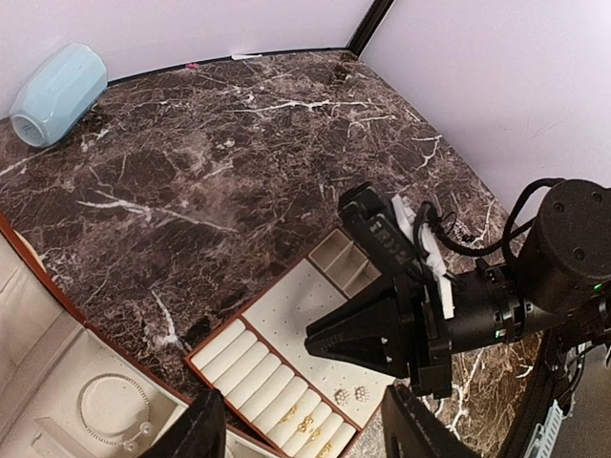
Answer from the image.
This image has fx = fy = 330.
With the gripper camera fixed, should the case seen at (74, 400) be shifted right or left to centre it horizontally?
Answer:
Right
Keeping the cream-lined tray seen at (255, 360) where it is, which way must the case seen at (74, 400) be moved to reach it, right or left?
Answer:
Right
